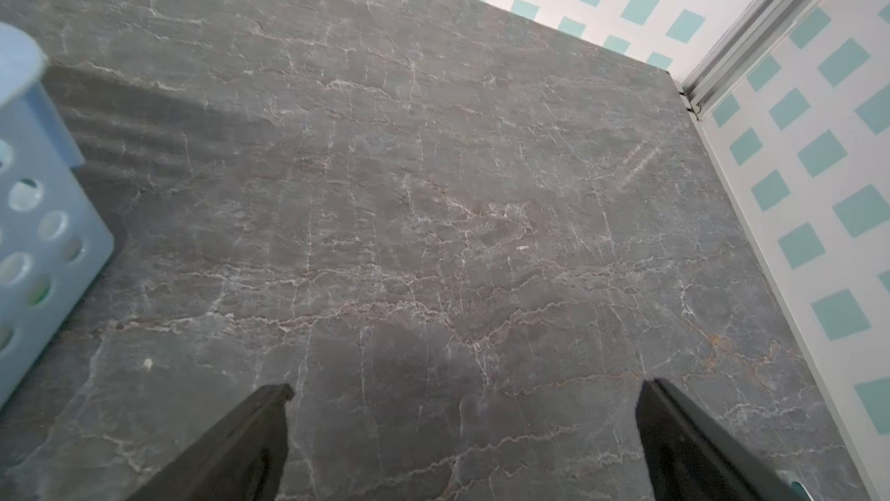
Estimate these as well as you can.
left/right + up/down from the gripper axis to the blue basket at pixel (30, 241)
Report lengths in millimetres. left 125; up 33
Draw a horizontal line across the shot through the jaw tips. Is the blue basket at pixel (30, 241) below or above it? above
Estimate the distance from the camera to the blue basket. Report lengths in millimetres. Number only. 105
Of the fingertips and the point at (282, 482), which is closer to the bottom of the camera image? the point at (282, 482)
